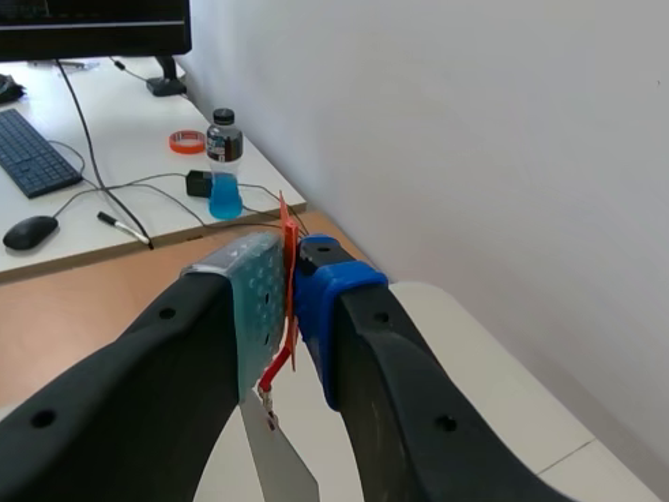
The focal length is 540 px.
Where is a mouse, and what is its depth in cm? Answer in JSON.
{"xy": [26, 235], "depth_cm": 94.8}
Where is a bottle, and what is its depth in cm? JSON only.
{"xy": [222, 137], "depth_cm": 98.4}
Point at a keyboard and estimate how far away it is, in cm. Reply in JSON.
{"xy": [17, 146], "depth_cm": 120.0}
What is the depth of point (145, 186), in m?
1.145
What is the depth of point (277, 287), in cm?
12.4
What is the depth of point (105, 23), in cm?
123.1
